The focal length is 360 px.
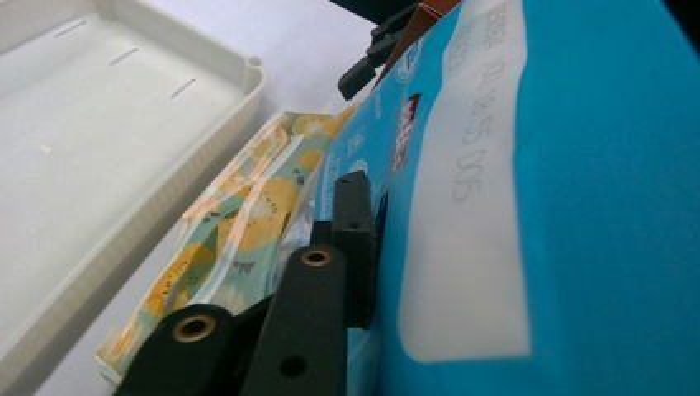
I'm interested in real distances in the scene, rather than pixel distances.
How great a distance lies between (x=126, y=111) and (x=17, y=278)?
0.152 meters

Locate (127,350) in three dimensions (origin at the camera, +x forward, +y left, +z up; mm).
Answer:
(188, 117, -81)

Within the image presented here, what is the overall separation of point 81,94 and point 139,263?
0.540 feet

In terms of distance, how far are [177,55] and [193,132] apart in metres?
0.099

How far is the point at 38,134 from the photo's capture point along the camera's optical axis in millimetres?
271

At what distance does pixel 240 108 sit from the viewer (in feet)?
0.981

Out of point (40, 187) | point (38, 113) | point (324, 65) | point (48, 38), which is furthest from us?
point (324, 65)

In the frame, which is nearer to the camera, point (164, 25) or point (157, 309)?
point (157, 309)

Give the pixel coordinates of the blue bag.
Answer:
[580, 205]

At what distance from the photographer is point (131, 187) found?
10.69 inches

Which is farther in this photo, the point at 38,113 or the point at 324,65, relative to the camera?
the point at 324,65

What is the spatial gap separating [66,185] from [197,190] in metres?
0.087

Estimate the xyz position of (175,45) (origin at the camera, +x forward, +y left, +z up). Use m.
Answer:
(0.350, 0.171, 0.150)

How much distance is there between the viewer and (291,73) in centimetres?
40.3

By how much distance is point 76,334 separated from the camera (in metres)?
0.214

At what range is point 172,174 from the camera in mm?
247

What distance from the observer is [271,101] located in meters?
0.372

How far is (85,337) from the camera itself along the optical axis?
0.214 meters
